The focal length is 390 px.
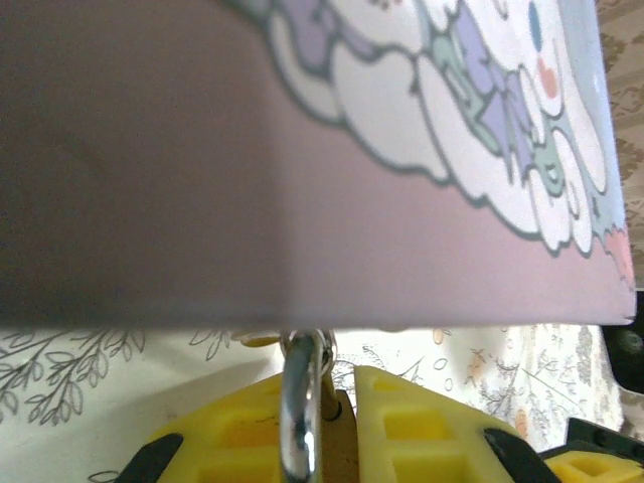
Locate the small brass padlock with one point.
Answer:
(300, 403)

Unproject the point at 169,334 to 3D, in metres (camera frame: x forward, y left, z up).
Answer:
(0.087, 0.035, -0.021)

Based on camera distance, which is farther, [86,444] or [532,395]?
[532,395]

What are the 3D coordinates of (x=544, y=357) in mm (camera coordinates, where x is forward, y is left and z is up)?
(273, -154, -81)

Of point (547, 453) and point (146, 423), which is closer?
point (146, 423)

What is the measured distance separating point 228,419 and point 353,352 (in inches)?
2.64

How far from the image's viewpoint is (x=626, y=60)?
1.594 ft

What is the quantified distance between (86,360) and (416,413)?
0.208 feet

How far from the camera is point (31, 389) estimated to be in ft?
0.225

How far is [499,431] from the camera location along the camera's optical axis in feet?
0.203

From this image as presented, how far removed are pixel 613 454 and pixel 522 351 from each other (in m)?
0.102

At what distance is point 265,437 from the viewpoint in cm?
7.3

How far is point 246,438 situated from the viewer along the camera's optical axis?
0.073 metres

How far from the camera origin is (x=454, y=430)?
0.205ft

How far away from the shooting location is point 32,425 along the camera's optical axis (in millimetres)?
68

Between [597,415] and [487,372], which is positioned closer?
[487,372]

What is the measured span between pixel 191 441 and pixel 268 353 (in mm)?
45

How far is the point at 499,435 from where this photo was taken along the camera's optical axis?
61mm
